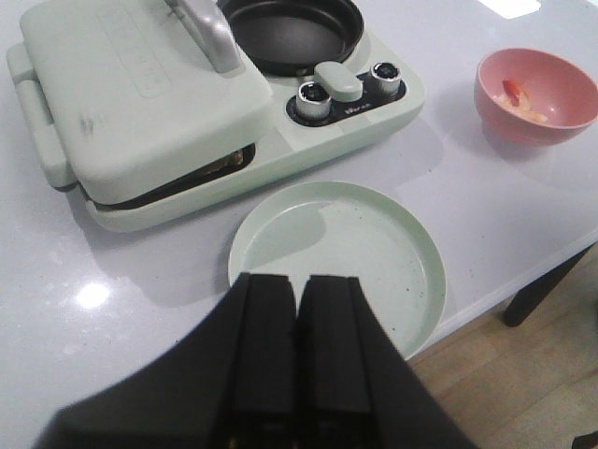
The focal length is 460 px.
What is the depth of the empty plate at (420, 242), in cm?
39.7
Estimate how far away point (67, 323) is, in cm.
36.8
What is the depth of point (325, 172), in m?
0.48
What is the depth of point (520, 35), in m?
0.67
